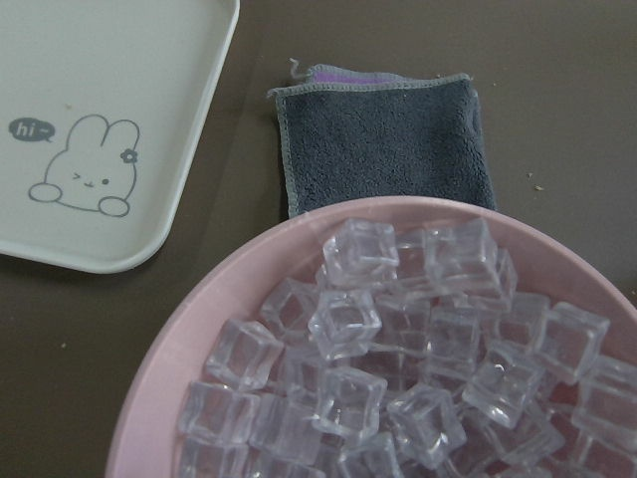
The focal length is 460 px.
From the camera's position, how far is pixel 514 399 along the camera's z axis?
186 millimetres

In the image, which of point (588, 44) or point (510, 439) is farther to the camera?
point (588, 44)

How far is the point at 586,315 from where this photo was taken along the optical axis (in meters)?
0.175

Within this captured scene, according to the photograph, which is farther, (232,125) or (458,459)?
(232,125)

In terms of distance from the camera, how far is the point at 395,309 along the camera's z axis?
0.192m

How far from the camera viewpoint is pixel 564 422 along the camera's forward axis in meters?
0.179

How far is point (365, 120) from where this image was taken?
11.37 inches

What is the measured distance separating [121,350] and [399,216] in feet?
0.551

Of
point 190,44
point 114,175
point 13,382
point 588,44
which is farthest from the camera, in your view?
point 588,44

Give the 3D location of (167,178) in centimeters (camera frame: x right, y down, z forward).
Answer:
(-9.1, -3.5, 27.7)

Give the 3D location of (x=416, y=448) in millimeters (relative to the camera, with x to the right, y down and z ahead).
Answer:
(41, 89, 193)

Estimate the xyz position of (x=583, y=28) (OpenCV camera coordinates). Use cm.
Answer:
(19.3, -15.3, 33.5)

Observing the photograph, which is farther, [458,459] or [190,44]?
[190,44]

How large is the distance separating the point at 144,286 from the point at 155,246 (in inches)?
0.93

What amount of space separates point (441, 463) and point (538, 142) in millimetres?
214

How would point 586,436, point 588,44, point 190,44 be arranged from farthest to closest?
point 588,44
point 190,44
point 586,436

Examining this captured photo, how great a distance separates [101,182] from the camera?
275 millimetres

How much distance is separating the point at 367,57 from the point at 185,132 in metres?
0.134

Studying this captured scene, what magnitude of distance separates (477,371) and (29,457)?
22.1 centimetres

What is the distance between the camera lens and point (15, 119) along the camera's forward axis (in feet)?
0.938

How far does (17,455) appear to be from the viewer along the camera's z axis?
22.9cm

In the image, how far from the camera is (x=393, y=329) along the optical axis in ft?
0.639

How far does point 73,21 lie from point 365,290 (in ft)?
0.915
